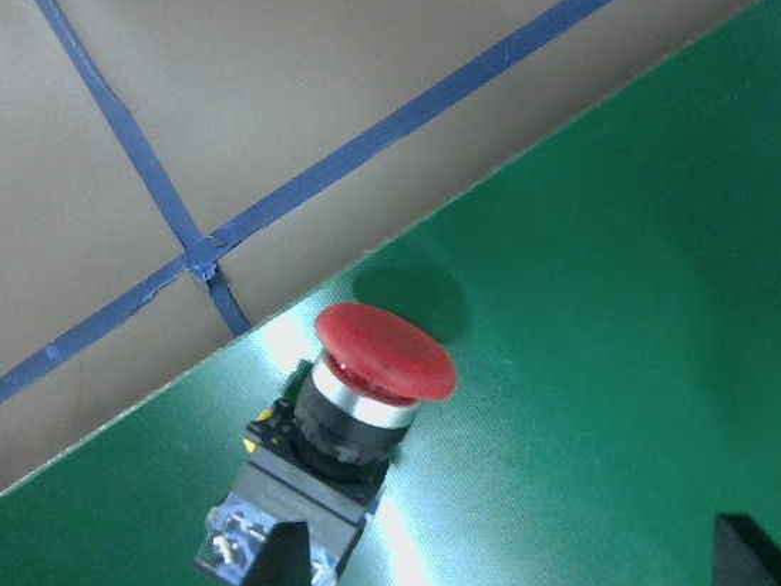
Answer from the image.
Q: what length is the red mushroom-capped button
A: roughly 36 millimeters
Q: What's the depth of the red mushroom-capped button in this frame?
A: roughly 165 millimeters
